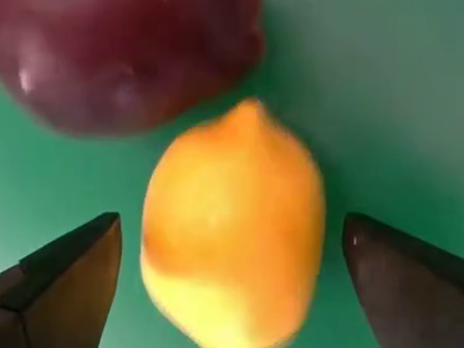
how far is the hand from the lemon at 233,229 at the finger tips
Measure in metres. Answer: 0.023 metres
